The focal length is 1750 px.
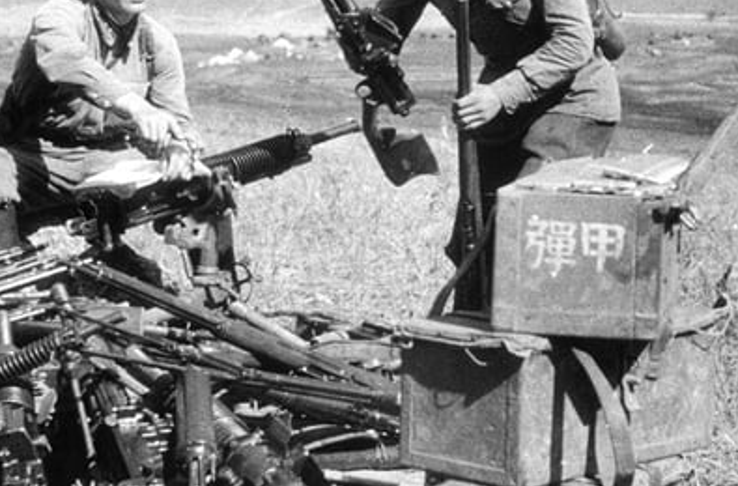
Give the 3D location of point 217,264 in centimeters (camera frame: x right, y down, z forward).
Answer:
(-61, 9, 712)

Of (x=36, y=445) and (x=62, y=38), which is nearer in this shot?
(x=36, y=445)

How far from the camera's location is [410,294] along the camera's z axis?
798cm

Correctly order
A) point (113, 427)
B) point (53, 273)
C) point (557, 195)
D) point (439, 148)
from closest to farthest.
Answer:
point (557, 195) < point (113, 427) < point (53, 273) < point (439, 148)

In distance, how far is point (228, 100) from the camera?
15.6m

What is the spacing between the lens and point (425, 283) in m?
8.10

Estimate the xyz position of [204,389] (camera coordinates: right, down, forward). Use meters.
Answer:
(-0.50, 0.45, 5.35)

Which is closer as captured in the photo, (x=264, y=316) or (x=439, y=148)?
(x=264, y=316)

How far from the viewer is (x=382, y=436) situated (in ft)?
18.1

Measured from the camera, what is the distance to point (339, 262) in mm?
8579

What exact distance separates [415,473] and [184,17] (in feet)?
49.3

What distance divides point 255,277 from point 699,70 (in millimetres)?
9182

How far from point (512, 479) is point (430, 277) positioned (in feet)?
12.0

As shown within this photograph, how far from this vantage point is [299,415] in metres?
5.72

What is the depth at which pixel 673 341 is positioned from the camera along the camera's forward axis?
489 cm

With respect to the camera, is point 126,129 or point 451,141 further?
point 451,141

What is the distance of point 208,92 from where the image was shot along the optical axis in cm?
1599

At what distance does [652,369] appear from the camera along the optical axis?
15.7 feet

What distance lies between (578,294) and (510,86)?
1.79 meters

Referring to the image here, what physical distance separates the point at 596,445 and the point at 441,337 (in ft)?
1.74

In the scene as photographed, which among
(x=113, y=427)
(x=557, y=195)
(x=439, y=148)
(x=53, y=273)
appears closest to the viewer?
(x=557, y=195)

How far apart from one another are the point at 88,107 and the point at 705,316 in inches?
126

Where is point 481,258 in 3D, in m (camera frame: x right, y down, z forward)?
(0.39, 0.06, 6.16)
